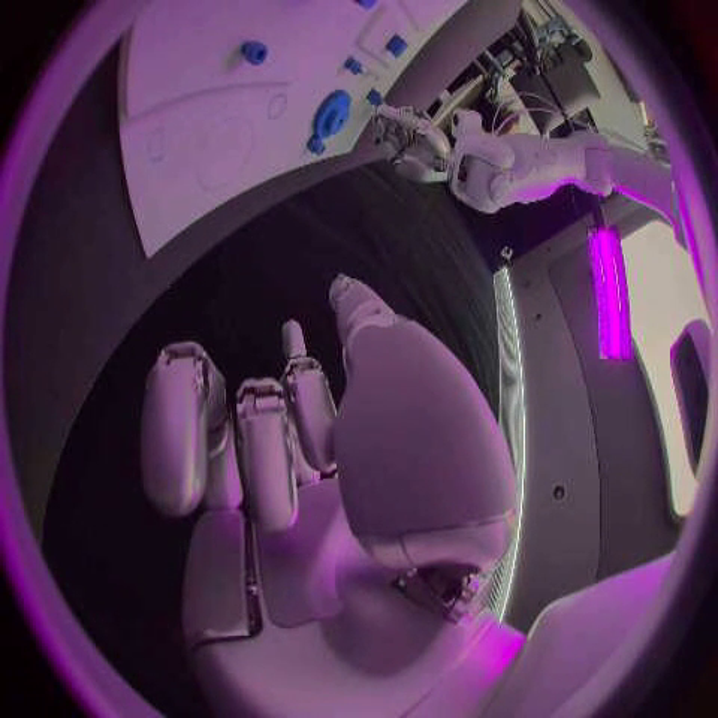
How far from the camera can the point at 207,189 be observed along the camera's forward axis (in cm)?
13.5

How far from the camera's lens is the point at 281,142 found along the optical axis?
0.580 ft

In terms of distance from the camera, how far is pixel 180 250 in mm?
162

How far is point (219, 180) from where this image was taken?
141mm
